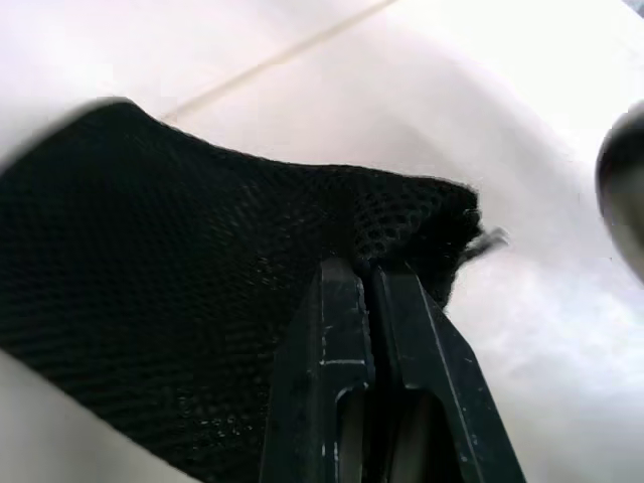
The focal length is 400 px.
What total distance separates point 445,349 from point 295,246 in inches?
2.81

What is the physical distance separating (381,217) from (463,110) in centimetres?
20.5

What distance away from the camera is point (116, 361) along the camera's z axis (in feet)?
0.380

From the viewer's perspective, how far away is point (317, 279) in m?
0.076

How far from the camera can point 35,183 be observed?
14.1 cm

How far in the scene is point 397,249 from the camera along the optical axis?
88 mm

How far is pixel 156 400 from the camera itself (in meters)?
0.108

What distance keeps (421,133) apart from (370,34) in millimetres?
83

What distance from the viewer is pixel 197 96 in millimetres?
189

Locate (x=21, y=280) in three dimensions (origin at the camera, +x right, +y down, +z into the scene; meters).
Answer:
(-0.097, 0.012, 0.127)

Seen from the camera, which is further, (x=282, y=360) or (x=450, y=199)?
(x=450, y=199)

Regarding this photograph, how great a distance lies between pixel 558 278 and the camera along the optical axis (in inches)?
8.70

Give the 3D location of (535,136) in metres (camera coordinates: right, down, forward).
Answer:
(0.151, -0.075, 0.277)

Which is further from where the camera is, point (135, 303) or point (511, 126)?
point (511, 126)

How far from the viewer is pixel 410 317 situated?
0.067 meters

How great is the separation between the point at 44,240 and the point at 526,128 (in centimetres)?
29.1

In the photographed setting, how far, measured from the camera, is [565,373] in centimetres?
19.3

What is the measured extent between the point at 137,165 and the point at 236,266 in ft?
0.205

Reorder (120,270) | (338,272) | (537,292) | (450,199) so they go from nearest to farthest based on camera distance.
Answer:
(338,272)
(450,199)
(120,270)
(537,292)

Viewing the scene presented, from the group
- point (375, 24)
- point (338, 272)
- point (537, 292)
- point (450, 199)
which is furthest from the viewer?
point (375, 24)

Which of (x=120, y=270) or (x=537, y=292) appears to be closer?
(x=120, y=270)

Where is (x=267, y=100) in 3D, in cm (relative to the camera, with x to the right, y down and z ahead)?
(-2.8, -7.4, 20.5)

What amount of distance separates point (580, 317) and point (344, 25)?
226mm
